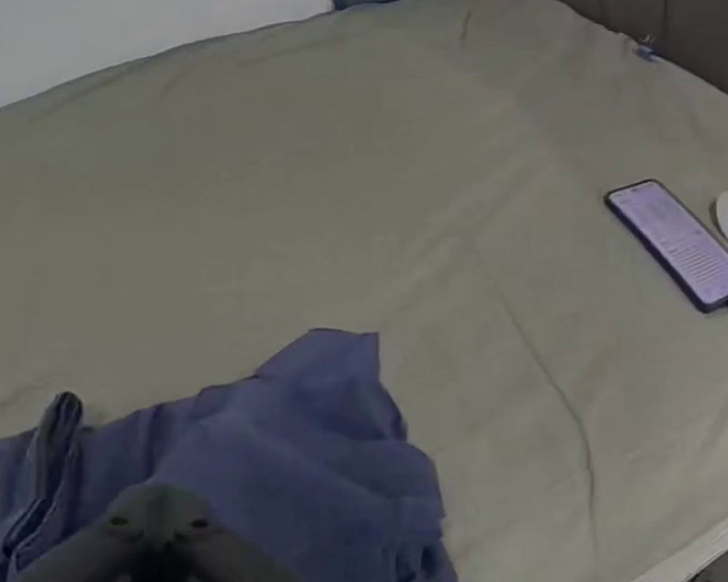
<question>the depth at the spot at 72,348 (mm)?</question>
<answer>390 millimeters</answer>
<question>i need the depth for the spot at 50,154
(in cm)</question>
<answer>67.5 centimeters</answer>
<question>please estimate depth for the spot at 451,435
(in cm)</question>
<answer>34.1 centimeters</answer>
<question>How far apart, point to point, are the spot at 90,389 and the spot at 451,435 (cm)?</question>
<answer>26.8 centimeters</answer>
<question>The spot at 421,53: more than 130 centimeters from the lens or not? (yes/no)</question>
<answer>no</answer>
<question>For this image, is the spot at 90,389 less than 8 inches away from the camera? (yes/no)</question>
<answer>no</answer>
